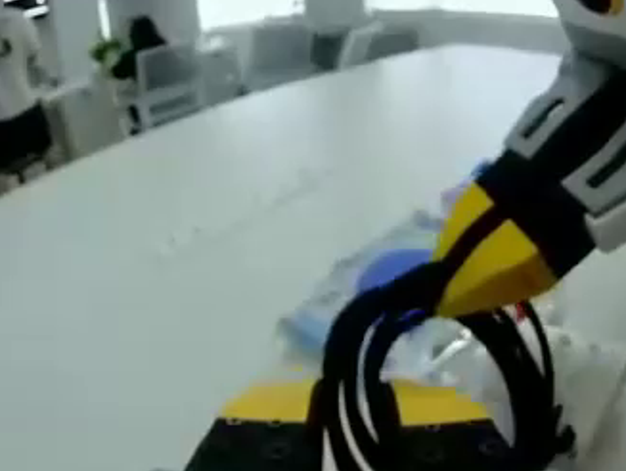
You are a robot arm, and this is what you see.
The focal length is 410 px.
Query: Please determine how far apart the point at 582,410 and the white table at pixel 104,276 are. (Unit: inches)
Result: Just about 18.6 inches.
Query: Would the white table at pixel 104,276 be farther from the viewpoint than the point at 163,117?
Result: No
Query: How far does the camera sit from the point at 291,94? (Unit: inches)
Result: That's 43.9 inches.
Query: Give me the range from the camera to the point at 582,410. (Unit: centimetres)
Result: The camera is 17.2 centimetres from the point at 582,410.
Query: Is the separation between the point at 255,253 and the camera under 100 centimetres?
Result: Yes
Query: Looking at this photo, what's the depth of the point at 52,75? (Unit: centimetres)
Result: It's 456.3 centimetres away.
